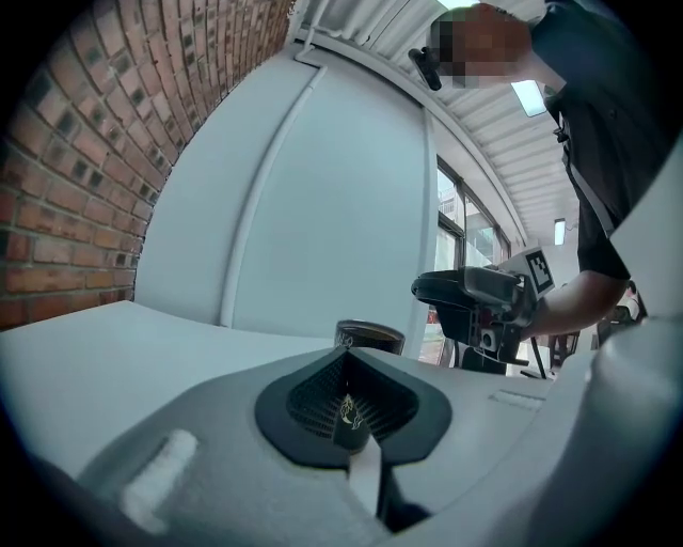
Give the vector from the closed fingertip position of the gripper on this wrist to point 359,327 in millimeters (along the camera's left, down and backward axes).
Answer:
(-8, 5, -49)

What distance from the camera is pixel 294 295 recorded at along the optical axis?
602 mm

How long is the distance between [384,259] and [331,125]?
2.465ft

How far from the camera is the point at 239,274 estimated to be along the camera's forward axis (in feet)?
1.69

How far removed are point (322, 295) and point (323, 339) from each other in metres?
0.18

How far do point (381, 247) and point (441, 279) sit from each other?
617mm

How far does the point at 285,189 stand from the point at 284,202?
56 mm

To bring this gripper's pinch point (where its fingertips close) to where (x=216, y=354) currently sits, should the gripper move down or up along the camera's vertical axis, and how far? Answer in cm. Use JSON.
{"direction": "down", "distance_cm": 14.7}

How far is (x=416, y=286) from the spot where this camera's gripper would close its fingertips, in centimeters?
12.8

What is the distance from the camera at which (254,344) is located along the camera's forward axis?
0.43 m

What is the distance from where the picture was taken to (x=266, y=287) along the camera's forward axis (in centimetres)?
55.9

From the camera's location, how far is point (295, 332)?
1.972 ft

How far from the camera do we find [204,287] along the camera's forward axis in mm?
464

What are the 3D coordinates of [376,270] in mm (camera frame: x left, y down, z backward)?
(-157, 2, -756)

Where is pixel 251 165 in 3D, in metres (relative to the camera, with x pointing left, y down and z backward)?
(0.367, -0.422, -0.527)

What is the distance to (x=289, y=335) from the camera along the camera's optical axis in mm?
590

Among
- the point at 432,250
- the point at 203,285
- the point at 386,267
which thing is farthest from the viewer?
the point at 432,250

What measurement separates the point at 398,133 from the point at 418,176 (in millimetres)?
342

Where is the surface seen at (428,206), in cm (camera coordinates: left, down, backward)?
(-53.8, -40.3, -91.2)

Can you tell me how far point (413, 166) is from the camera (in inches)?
35.50

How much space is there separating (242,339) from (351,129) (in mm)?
1085

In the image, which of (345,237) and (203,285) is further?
(345,237)

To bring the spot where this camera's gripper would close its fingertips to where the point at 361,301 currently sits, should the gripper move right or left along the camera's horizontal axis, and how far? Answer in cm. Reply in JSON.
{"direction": "right", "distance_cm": 7.4}

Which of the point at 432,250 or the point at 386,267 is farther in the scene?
the point at 432,250

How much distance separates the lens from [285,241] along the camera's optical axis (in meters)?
0.59

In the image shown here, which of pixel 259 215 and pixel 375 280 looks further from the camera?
pixel 375 280

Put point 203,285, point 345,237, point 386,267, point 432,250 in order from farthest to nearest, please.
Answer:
1. point 432,250
2. point 386,267
3. point 345,237
4. point 203,285
